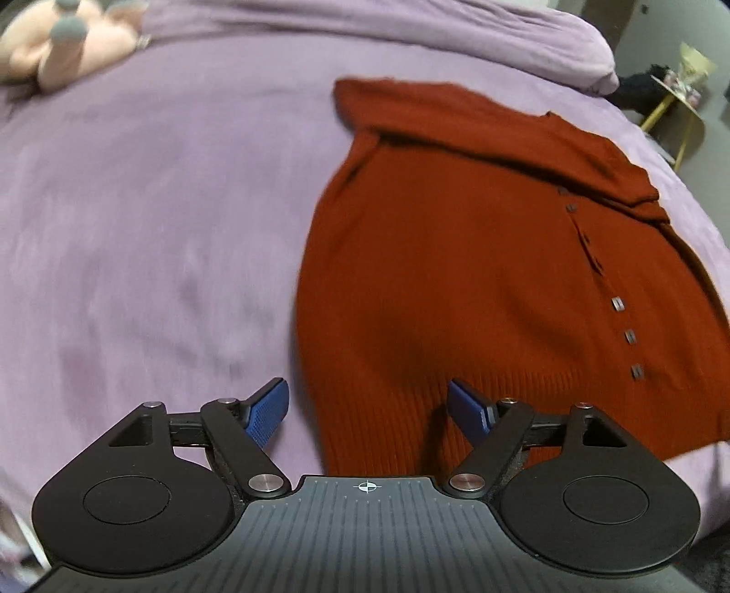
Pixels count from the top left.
Depth estimate for the cardigan at 479,273, please. Use inches. Tell me briefly.
Approximately 8.6 inches.
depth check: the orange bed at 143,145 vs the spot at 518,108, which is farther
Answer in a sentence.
No orange bed in view, so I can't say.
Locate a bed and estimate the distance from the camera (inches).
136,227, 8.1 inches
